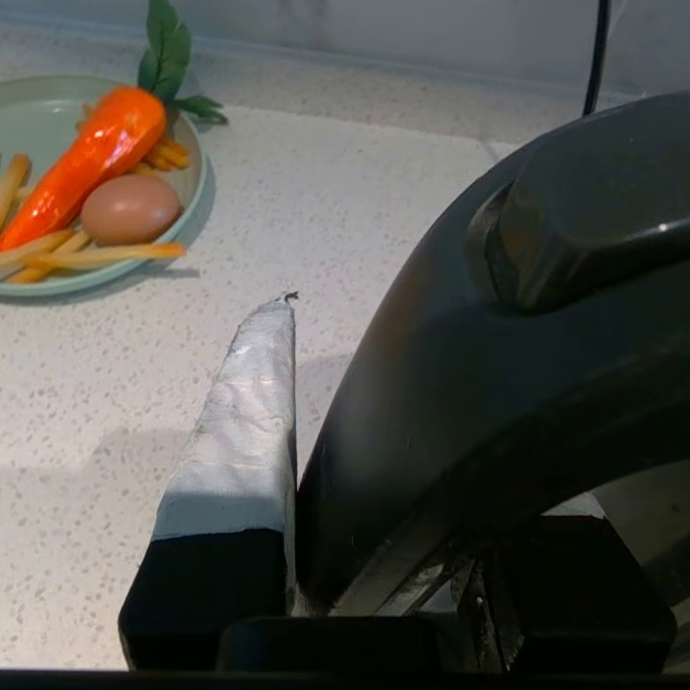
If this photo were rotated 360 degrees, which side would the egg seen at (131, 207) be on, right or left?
Left.
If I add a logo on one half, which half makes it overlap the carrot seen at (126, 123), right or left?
Left.
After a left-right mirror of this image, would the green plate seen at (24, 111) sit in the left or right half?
Right.
